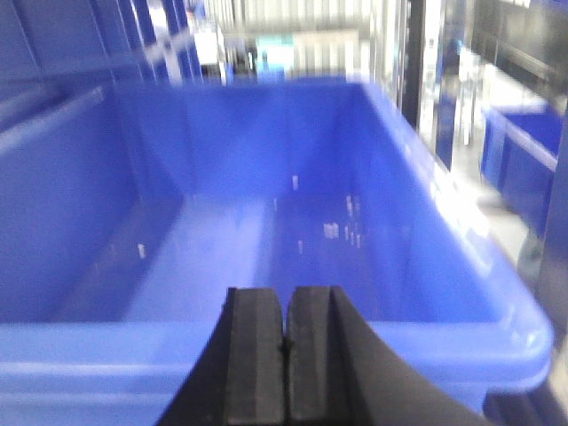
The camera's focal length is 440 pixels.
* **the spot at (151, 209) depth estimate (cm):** 61.7
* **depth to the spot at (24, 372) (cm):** 15.6
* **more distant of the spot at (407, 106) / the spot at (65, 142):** spot at (407, 106)
